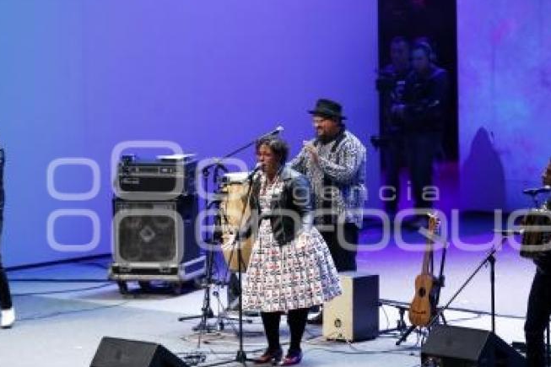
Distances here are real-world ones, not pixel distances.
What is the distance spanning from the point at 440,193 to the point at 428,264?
14732 millimetres

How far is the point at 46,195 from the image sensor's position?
92.6 feet

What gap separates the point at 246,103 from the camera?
31.9 m

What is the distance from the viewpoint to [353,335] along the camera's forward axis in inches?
778

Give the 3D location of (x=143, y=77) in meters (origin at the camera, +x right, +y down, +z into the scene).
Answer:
(-1.50, -1.21, 29.56)

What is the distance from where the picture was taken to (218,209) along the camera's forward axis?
21.0 m

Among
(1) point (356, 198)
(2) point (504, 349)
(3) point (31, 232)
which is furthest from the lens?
(3) point (31, 232)

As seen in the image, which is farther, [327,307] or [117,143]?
[117,143]

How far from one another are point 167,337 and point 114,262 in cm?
432

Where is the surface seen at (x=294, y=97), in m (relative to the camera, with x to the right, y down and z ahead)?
(0.25, -1.10, 33.20)

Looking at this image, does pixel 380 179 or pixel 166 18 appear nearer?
pixel 166 18

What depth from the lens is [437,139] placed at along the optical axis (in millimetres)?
32560

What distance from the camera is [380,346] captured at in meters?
19.5

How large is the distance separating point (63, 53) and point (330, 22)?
660 cm

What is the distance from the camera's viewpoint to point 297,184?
17875 mm

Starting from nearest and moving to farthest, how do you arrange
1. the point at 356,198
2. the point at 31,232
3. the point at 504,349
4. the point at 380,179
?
the point at 504,349 < the point at 356,198 < the point at 31,232 < the point at 380,179

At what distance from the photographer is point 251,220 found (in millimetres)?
18968

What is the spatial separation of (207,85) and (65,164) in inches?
121

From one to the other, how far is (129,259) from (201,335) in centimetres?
431

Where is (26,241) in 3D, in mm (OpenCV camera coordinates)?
(-2684, 628, 27928)

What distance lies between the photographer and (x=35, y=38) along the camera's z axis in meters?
27.6

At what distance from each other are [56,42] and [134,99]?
1.76m

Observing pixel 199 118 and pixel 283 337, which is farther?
pixel 199 118
